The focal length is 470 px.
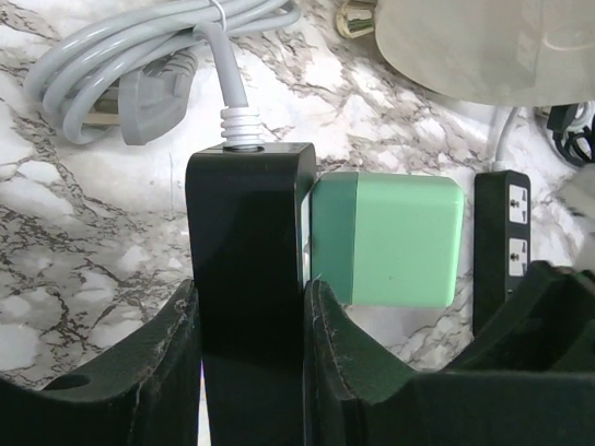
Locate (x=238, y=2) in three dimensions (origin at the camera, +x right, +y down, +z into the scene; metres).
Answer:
(-0.029, -0.109, 0.235)

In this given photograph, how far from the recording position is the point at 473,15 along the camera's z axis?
28.1cm

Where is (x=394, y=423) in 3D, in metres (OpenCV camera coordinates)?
(0.009, 0.018, 0.043)

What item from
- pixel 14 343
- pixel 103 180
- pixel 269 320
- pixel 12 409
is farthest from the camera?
pixel 103 180

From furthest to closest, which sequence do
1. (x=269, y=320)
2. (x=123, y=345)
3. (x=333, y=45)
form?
(x=333, y=45) → (x=269, y=320) → (x=123, y=345)

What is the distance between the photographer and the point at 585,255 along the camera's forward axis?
251 mm

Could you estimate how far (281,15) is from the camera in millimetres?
277

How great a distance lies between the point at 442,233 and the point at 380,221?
19 millimetres

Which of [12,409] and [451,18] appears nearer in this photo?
[12,409]

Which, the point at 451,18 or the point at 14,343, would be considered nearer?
the point at 14,343

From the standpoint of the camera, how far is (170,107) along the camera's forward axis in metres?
0.228

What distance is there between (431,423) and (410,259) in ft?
0.381

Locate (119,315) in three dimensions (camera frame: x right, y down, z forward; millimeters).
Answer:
(-91, 48, 239)

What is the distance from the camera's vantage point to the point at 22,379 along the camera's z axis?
0.210 metres

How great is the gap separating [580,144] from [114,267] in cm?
58.9

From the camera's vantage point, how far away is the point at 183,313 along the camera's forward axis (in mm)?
111

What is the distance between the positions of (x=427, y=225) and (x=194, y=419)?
8.7cm

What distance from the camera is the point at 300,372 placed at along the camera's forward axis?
14.0cm

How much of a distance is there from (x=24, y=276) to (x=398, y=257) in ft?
0.558

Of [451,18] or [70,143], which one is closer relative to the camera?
[70,143]

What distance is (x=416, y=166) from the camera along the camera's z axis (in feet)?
1.318

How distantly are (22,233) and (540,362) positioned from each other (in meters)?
0.271

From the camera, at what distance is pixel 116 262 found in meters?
0.239
